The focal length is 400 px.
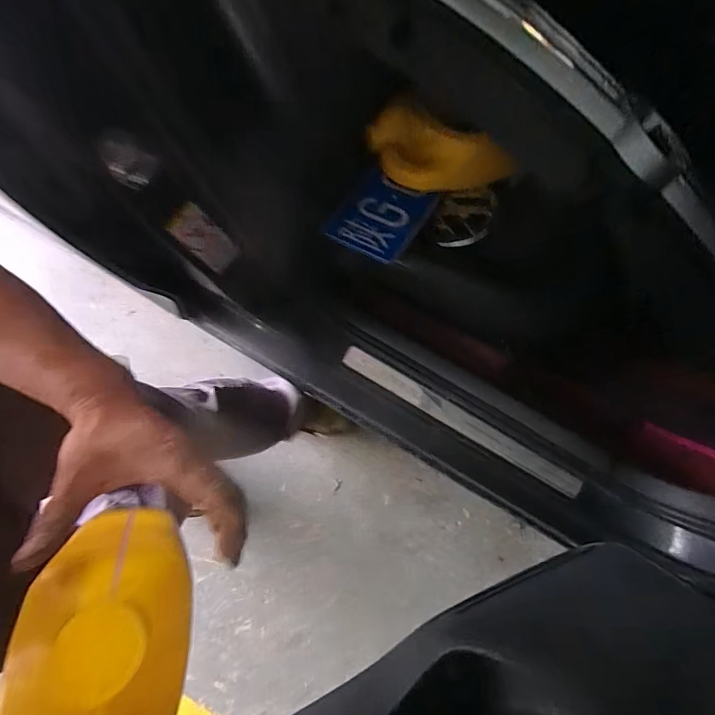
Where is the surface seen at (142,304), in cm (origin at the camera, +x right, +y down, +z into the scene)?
(-60.3, -14.9, 110.9)

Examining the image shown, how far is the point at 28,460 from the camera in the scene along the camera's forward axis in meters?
0.40

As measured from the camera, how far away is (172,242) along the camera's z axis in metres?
0.55

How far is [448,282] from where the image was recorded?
2.575ft

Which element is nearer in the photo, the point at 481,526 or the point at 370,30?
the point at 370,30

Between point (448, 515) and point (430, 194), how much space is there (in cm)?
79.1

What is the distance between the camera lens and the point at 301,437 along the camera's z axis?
1.06 m

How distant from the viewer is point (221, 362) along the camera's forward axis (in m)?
1.17

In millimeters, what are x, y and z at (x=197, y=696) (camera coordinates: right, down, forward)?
(-379, 801, 934)

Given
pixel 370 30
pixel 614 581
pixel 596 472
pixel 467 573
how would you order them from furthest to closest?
1. pixel 467 573
2. pixel 596 472
3. pixel 614 581
4. pixel 370 30

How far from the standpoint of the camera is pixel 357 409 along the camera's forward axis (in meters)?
0.80

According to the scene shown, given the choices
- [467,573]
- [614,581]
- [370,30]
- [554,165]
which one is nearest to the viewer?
[370,30]

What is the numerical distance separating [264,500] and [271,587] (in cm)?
21.6

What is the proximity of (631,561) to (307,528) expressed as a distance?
733 mm

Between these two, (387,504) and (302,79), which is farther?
(387,504)

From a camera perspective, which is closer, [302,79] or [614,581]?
[302,79]

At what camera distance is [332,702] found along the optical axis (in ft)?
1.80

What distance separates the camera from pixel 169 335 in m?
1.13

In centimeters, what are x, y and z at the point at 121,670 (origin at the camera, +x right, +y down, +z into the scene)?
(-11.5, 15.2, 19.2)

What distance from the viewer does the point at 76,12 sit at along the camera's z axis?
1.074 feet

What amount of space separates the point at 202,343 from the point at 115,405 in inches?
35.33

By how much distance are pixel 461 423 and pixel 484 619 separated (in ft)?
0.99

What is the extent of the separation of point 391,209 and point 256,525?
84.0cm
